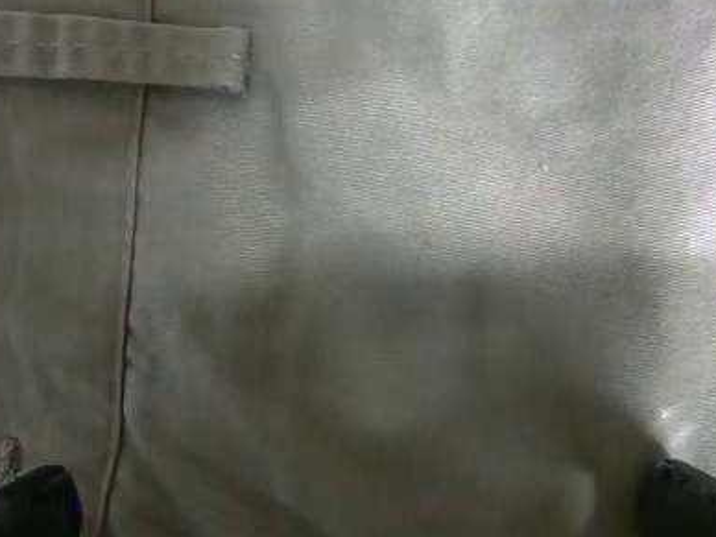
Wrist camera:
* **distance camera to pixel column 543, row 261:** 9.7 cm.
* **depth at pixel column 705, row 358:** 9.4 cm.
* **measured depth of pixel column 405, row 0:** 10.0 cm.
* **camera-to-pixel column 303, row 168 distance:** 10.2 cm.
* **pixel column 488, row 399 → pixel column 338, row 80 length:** 5.9 cm.
